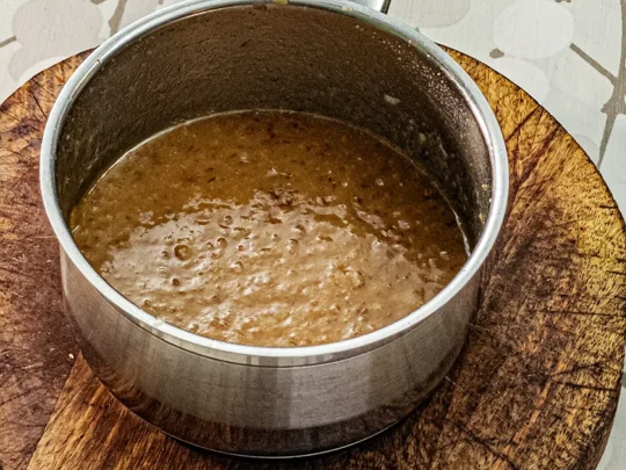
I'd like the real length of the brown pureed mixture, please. I'd put the brown pureed mixture at 14.5 cm.
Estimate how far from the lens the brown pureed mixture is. The camera is 75.3 cm from the brown pureed mixture.
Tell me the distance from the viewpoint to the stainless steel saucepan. Roughly 79.6 cm.
